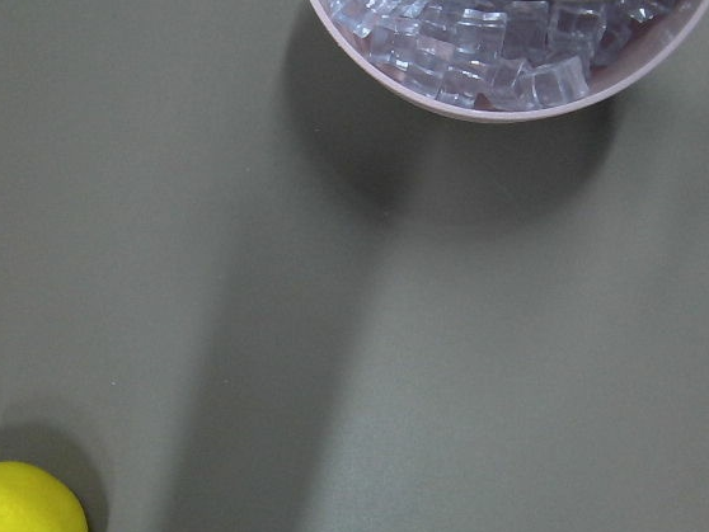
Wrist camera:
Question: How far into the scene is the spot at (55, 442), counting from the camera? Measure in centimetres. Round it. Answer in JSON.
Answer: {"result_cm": 38}

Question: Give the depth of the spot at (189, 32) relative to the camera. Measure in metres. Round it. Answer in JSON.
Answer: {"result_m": 0.37}

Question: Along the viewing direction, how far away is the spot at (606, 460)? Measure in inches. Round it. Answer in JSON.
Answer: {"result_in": 14}

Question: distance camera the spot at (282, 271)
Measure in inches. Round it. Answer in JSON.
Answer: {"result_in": 14}

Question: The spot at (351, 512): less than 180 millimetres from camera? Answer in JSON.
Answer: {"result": false}

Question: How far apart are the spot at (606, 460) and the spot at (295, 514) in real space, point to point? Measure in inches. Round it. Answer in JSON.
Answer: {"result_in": 8}

